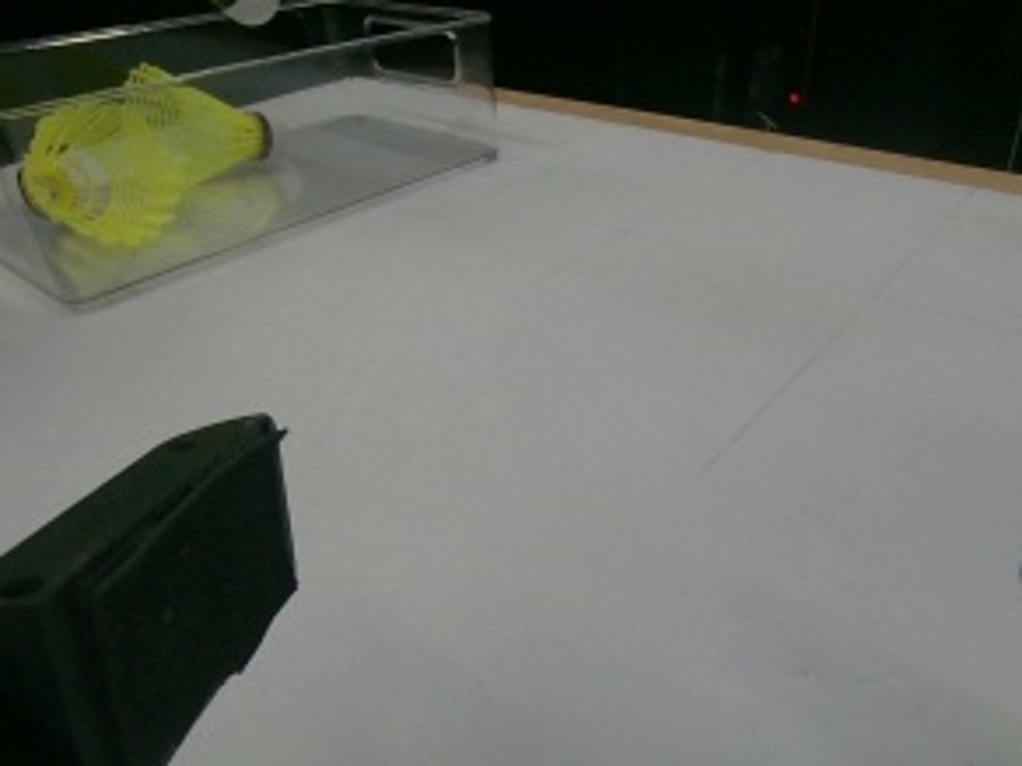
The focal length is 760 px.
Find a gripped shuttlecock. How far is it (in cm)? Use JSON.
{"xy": [124, 148], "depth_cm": 29.4}
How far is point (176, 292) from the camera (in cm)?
32.2
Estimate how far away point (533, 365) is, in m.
0.27
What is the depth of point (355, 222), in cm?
37.9
